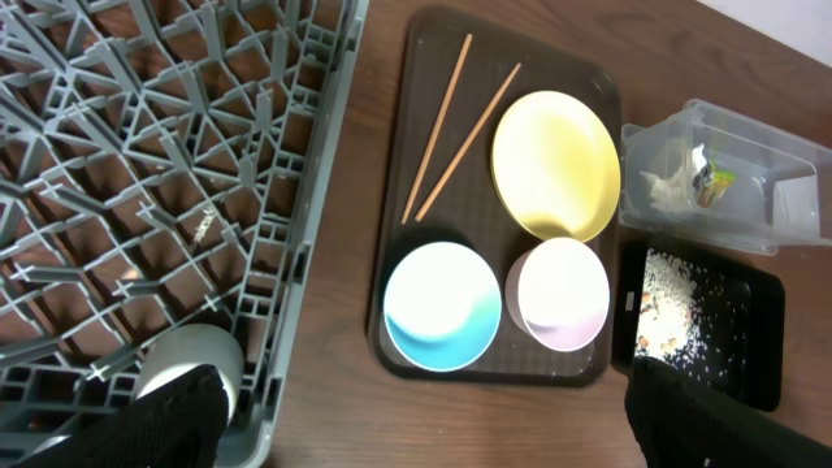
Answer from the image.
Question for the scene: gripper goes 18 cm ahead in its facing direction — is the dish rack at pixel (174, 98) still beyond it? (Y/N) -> Y.
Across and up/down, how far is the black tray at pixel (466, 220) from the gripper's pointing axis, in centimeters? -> 5.2 right / 12.1 down
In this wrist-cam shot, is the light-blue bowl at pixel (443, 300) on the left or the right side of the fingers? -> right
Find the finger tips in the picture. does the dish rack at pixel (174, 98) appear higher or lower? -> Higher.
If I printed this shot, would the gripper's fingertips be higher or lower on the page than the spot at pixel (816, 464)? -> Higher.
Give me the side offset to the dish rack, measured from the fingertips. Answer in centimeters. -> 21.4 left
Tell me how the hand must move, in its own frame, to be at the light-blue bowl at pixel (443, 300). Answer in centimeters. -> 2.6 right / 18.6 down / 29.8 forward
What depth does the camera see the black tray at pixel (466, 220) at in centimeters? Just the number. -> 47.0
